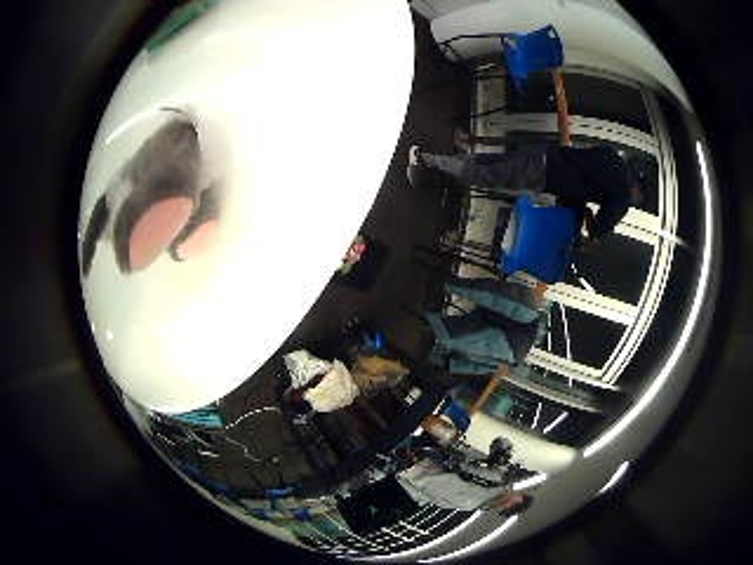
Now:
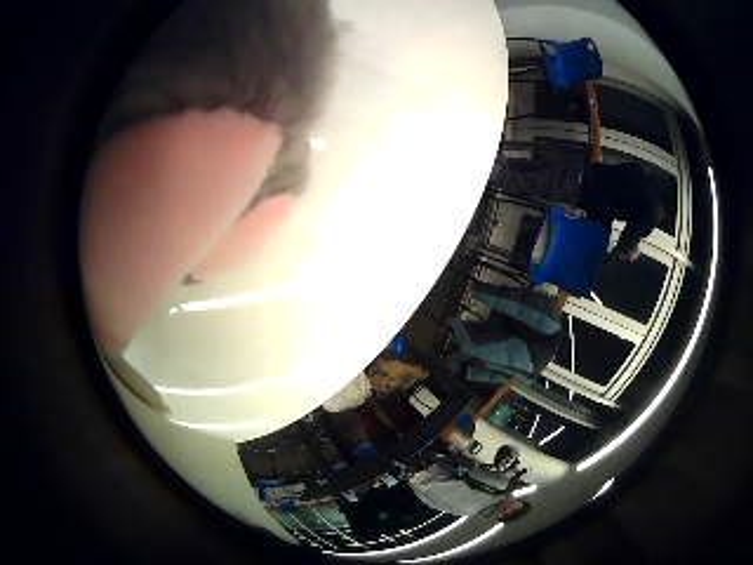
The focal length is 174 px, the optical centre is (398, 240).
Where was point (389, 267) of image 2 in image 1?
[286, 251]
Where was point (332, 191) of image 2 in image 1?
[242, 208]
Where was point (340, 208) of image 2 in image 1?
[247, 217]
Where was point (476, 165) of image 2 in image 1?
[361, 172]
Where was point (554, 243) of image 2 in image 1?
[521, 230]
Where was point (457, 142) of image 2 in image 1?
[333, 159]
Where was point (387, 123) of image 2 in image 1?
[269, 163]
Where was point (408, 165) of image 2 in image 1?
[288, 185]
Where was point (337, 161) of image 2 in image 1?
[242, 192]
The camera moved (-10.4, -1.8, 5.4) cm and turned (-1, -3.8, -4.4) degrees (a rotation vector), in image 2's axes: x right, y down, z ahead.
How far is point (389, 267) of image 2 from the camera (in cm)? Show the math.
In image 1: (286, 251)
Lens distortion: too large to triangulate
Depth: about 12.4 cm
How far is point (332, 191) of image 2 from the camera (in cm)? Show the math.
In image 1: (242, 208)
Lens distortion: too large to triangulate
Depth: about 8.4 cm
